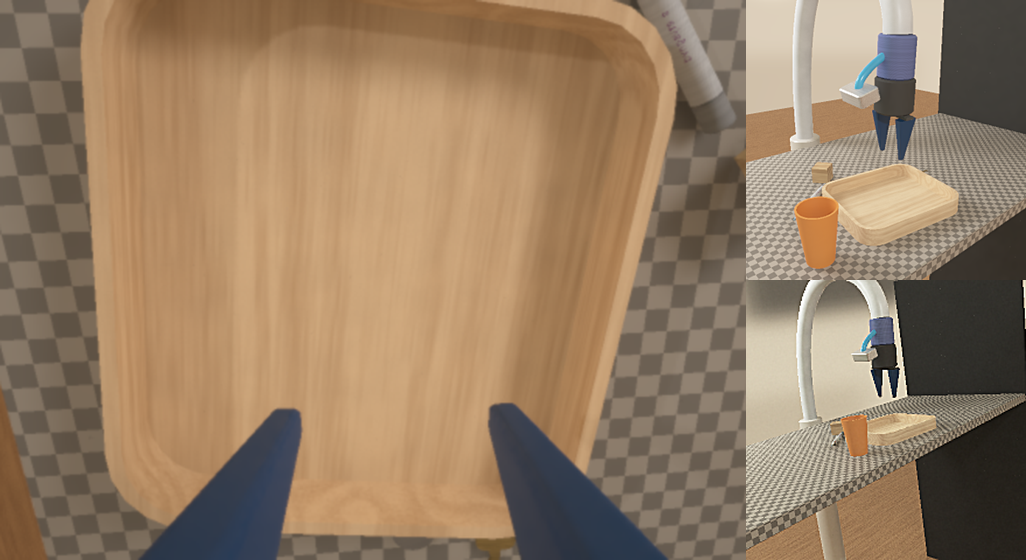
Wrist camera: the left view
In camera coordinates, the tray at [364, 240] has a depth of 22.8 centimeters.
The depth of pixel [47, 499] is 26.4 centimeters.
Measured from the camera, the farther of pixel [157, 198] and pixel [388, 544] is pixel [388, 544].
